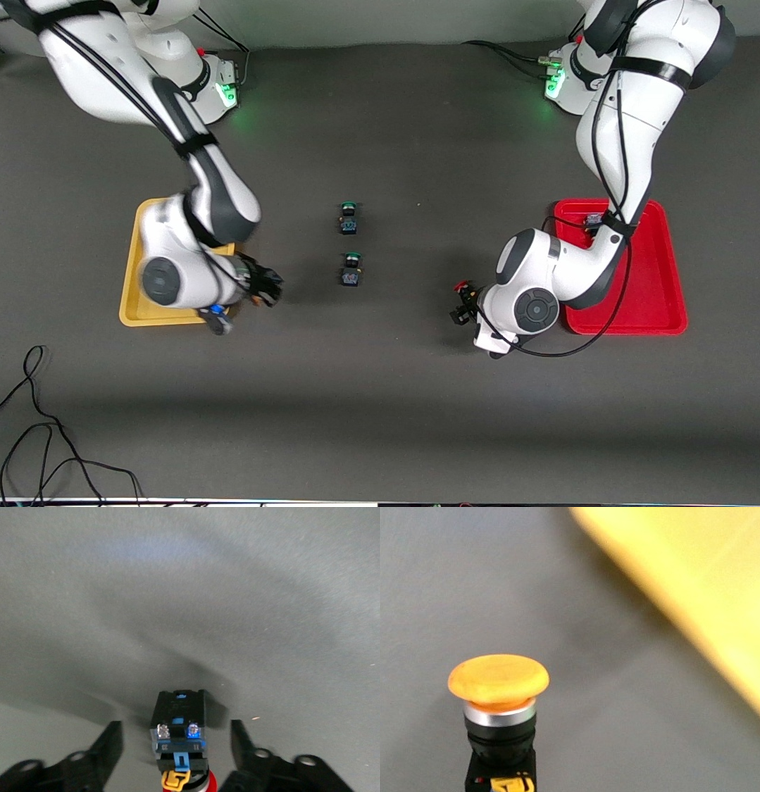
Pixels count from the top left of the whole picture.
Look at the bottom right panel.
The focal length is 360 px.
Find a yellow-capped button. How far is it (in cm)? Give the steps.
Location: (497, 682)
Opposite edges: (448, 682), (549, 682)
Apparent span = 549 - 448 = 101 px
Real span ≈ 3.8 cm
Depth = focal length × real span / apparent span = 360 × 3.8 / 101 = 13.5 cm
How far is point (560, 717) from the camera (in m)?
0.267
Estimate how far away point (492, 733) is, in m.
0.132
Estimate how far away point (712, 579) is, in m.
0.233
